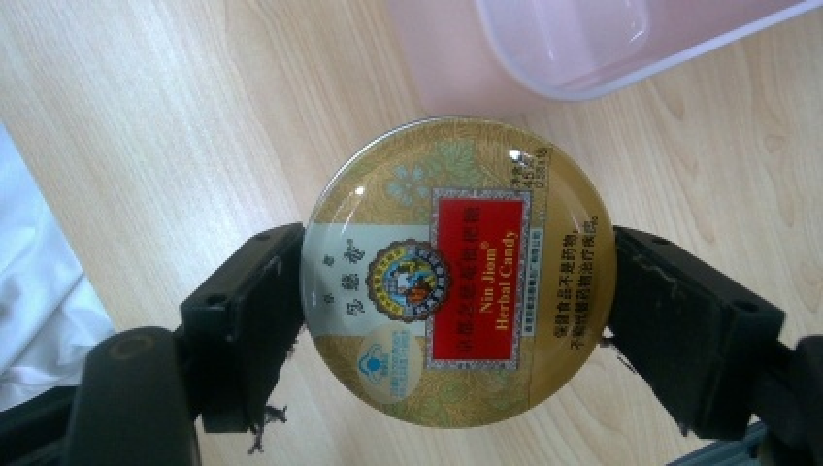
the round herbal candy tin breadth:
6.3 cm.
